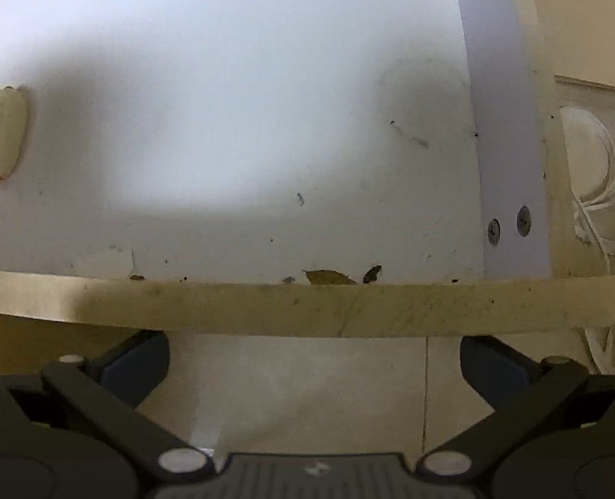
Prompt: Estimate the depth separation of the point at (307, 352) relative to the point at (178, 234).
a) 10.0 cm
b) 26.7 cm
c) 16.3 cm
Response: a

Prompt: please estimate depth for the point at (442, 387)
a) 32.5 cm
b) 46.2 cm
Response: a

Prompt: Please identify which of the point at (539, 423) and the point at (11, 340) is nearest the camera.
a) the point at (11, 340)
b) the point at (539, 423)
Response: b

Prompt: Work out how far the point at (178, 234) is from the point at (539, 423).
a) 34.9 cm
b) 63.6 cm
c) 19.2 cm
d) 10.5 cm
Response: c

